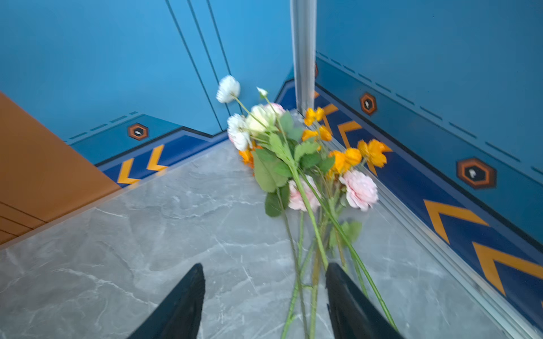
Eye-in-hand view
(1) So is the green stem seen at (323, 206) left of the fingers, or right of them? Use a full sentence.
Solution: In the photo, the green stem seen at (323, 206) is found to the right of the gripper.
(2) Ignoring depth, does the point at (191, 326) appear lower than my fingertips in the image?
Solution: Yes.
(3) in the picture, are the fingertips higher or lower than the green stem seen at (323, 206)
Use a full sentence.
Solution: In the picture, the fingertips appear lower than the green stem seen at (323, 206).
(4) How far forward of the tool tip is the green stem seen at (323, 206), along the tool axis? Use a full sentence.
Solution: The fingertips would draw even with the green stem seen at (323, 206) after a forward move of 7.9 in.
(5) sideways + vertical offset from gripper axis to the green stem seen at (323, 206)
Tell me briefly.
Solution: Shift 4.1 in right and 4.9 in down.
